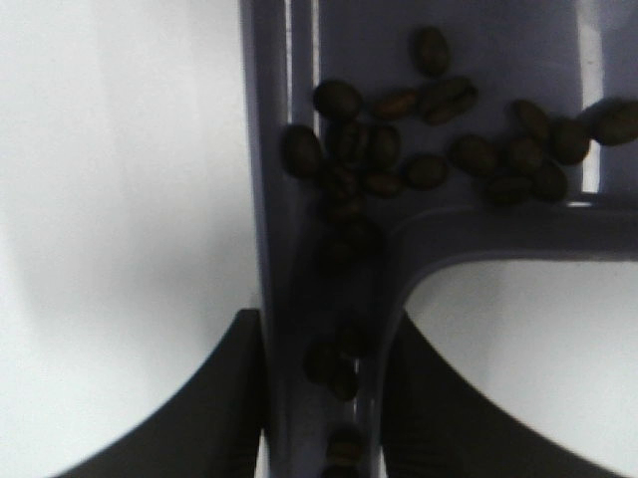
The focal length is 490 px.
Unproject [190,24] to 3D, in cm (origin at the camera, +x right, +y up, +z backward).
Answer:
(-2.6, 4.0, -10.2)

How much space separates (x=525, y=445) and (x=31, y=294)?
114 millimetres

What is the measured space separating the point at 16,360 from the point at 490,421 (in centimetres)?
11.7

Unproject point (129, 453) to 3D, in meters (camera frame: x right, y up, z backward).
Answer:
(-0.025, -0.031, -0.065)

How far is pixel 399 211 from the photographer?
11.2cm

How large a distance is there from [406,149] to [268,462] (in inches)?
3.46

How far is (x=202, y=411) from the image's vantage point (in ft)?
0.250

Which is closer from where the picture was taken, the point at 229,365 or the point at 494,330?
the point at 229,365

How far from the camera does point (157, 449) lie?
66 mm

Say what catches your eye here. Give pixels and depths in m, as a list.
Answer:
- dustpan (498,40): 0.098 m

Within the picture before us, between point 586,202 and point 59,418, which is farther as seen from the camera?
point 59,418

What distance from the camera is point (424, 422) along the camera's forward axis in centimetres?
7.5

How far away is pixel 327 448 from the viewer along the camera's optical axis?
0.430 feet

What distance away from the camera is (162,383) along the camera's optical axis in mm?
131

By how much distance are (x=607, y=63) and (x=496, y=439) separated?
0.255ft

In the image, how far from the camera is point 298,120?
0.346ft

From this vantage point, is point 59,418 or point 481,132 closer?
point 481,132

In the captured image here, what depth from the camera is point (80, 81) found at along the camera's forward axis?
0.345 ft
